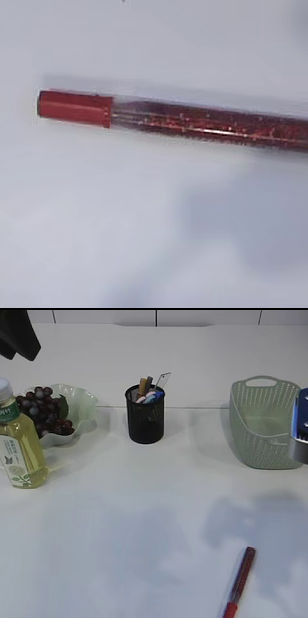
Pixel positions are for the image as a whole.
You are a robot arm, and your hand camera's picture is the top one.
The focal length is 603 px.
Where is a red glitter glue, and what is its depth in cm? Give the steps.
Pixel: (189, 118)
Endpoints: (184, 137), (188, 105)
Size in pixels = sqrt((188 - 184)**2 + (137 - 105)**2) = 32 px
True size ~ 1.4 cm
Depth = focal length * true size / size in pixels = 603 * 1.4 / 32 = 26.4 cm
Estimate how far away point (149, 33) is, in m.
0.269
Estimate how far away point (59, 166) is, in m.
0.280
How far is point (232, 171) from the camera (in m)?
0.275
